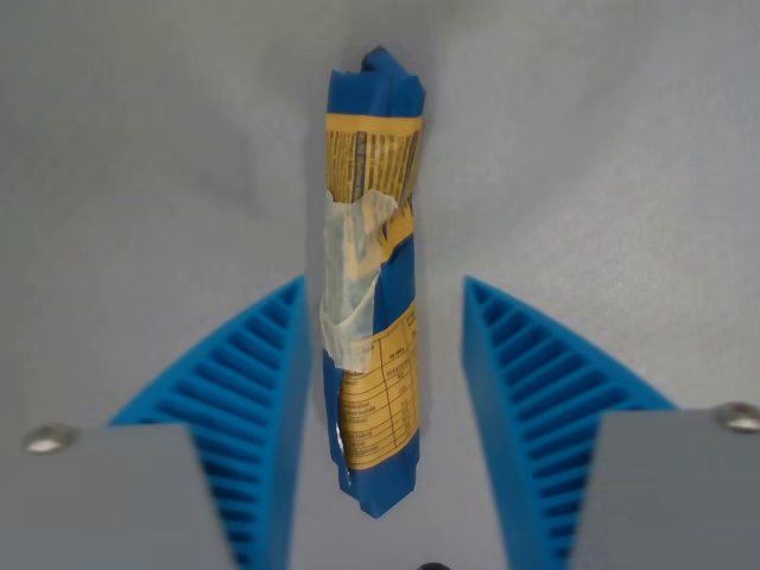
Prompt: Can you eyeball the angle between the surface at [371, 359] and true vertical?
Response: 55°

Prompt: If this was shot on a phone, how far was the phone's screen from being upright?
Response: 68°

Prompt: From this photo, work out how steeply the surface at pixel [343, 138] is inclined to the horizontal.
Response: 53°

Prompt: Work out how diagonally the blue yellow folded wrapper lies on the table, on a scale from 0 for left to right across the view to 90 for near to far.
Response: 89°

